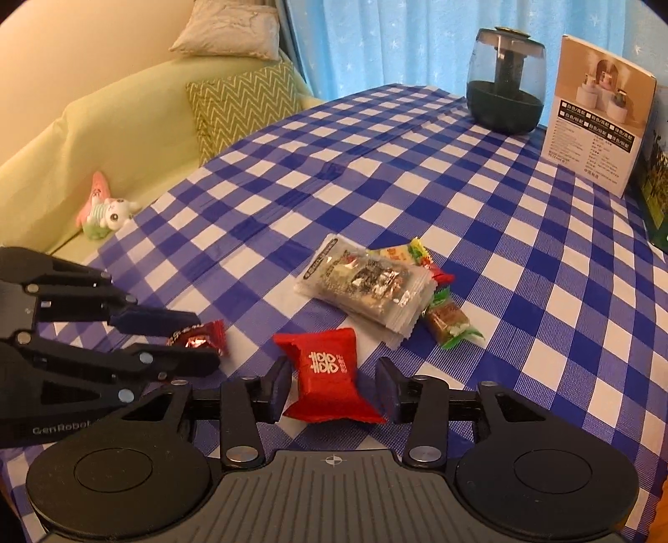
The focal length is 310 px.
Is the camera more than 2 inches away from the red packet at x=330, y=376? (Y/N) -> Y.
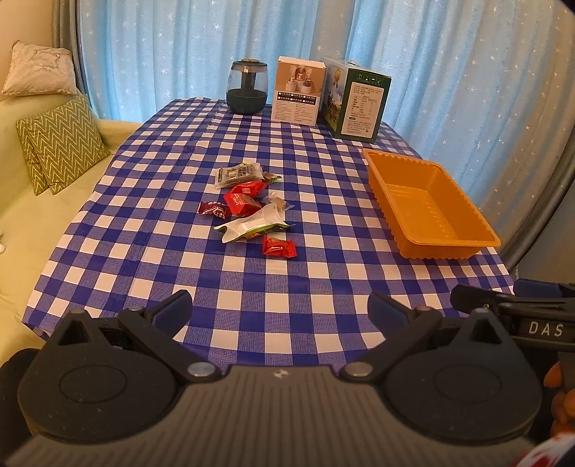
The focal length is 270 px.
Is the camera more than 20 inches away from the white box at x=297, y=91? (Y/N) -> Y.
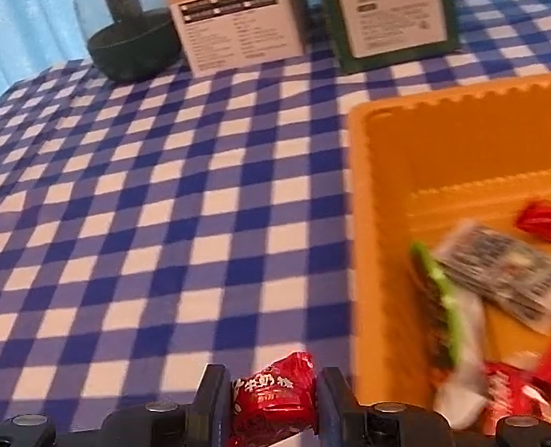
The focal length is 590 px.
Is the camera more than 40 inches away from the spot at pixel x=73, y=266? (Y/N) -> N.
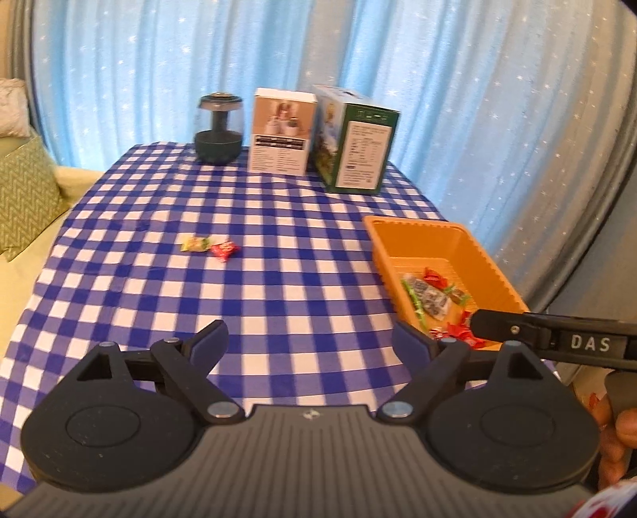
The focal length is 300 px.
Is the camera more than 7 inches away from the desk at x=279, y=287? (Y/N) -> Y.
